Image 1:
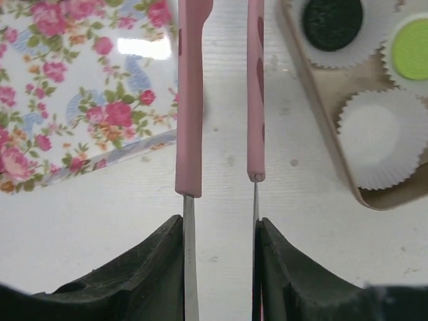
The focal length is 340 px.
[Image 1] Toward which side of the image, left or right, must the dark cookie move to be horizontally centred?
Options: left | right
left
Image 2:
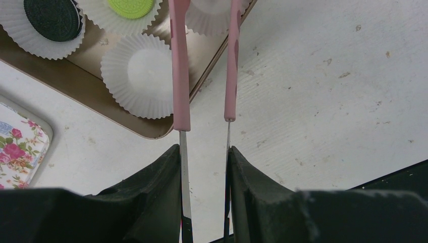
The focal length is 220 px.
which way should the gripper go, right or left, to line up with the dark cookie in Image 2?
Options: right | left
left
